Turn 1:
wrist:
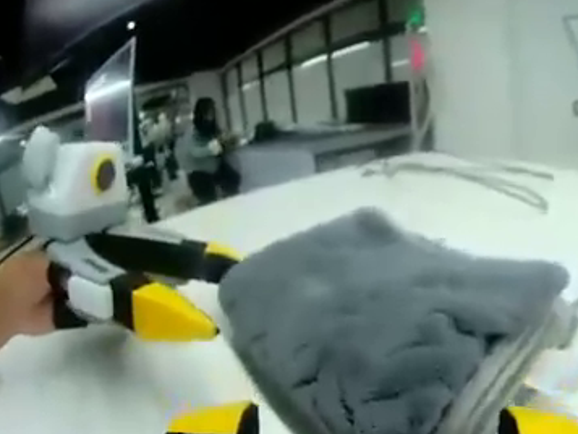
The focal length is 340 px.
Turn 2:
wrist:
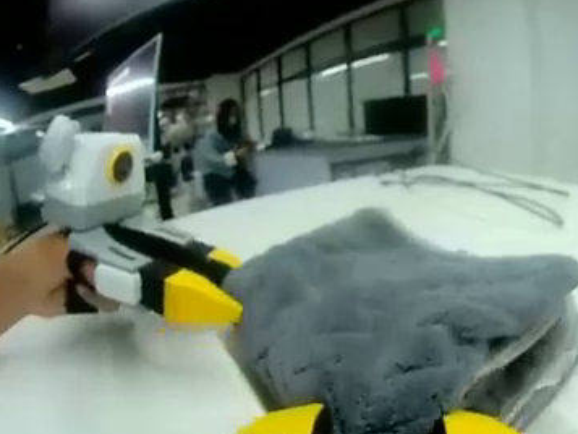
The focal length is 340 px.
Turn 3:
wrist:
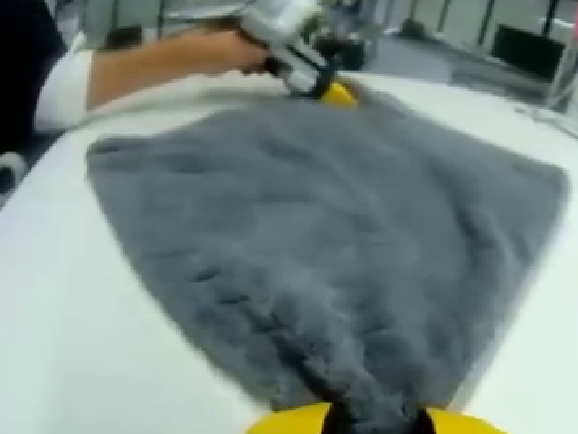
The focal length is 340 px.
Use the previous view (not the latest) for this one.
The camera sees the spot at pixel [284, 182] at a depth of 2604 millimetres.
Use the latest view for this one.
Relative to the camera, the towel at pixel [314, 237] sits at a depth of 181 millimetres.
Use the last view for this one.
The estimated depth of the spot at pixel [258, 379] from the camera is 120 millimetres.
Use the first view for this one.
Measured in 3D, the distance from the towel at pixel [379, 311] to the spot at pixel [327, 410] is 51 millimetres.
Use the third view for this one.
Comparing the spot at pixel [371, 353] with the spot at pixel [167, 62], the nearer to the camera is the spot at pixel [371, 353].
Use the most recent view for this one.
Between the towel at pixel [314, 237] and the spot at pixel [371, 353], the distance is 75 millimetres.
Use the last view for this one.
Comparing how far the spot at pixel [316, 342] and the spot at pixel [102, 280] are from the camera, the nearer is the spot at pixel [316, 342].
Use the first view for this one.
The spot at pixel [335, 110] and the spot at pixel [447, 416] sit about 4314 millimetres from each other.
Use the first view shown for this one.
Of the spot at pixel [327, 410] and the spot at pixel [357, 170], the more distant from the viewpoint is the spot at pixel [357, 170].
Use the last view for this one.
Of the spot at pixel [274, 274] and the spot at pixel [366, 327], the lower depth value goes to the spot at pixel [366, 327].
